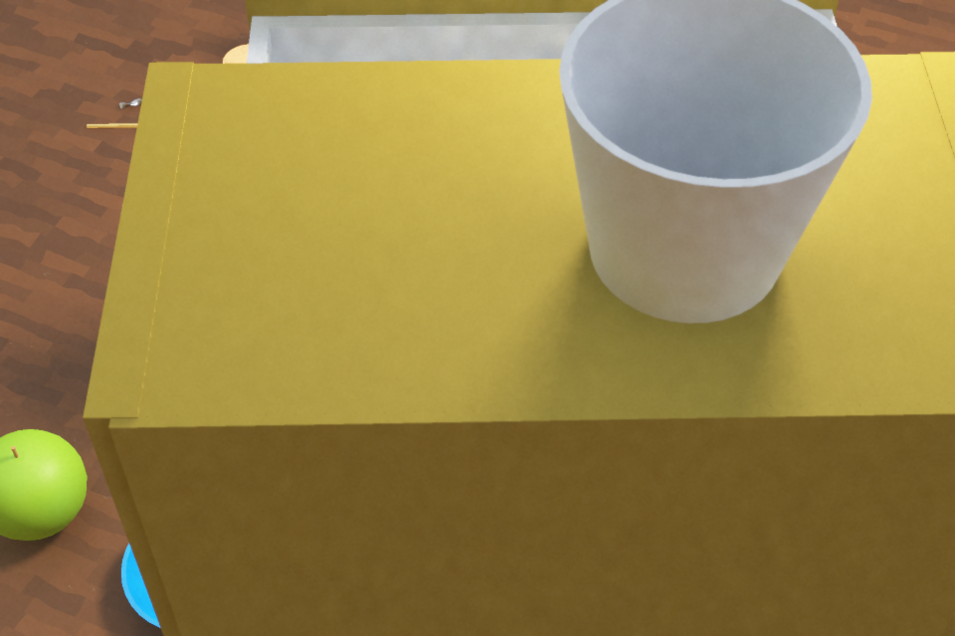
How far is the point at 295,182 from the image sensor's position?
0.498 meters

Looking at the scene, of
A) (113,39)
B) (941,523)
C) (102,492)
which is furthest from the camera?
(113,39)

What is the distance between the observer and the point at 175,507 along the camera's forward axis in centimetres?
46.8

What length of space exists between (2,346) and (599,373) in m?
0.733

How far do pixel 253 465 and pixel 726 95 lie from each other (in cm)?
19.5

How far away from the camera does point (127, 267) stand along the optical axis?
1.549ft

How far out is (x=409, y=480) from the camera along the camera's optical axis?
0.459 metres

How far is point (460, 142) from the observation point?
0.511 m

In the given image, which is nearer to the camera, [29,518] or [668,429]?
[668,429]

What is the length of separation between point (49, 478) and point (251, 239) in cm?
49.9

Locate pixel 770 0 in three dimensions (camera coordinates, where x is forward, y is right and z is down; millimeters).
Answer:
(443, 91, -99)

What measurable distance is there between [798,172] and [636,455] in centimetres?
10.8

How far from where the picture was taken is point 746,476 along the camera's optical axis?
18.15 inches

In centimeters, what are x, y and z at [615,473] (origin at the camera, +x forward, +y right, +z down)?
(45.8, 4.4, 5.0)

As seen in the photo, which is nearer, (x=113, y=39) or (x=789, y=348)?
(x=789, y=348)

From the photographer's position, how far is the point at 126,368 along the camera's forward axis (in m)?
0.446

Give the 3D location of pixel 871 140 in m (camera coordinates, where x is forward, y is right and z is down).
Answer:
(0.512, 0.142, -0.064)

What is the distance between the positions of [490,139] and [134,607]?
0.511 metres

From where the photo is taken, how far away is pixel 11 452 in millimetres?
923

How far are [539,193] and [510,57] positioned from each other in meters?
0.158

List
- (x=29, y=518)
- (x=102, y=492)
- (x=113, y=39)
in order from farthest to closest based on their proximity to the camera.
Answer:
(x=113, y=39), (x=102, y=492), (x=29, y=518)

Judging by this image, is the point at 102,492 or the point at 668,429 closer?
the point at 668,429

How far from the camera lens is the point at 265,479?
0.456 m
